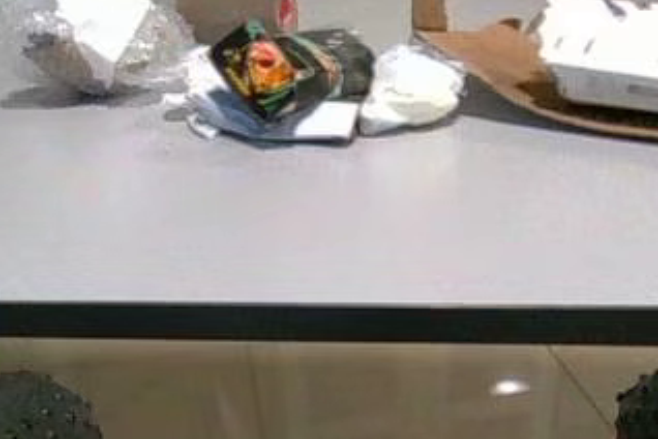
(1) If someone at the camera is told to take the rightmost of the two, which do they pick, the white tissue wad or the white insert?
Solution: the white insert
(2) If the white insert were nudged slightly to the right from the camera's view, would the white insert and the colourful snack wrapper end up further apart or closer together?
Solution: further apart
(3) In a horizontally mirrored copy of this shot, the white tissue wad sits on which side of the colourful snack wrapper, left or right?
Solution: left
